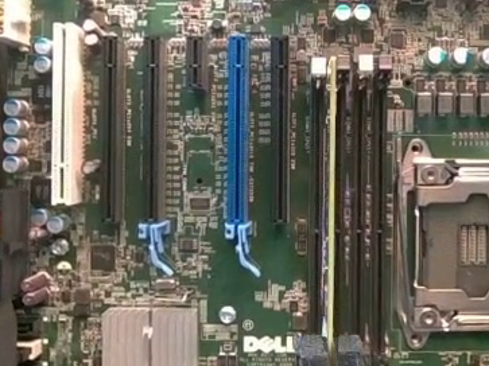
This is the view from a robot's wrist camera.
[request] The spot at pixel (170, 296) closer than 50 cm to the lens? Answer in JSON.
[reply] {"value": true}
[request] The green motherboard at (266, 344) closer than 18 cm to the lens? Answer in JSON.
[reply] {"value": false}
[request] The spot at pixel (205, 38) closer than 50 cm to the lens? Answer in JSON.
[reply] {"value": true}
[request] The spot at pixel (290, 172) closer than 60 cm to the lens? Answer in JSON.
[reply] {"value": true}
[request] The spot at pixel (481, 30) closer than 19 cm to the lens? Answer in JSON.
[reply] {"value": false}
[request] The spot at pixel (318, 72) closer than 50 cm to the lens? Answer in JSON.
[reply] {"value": true}
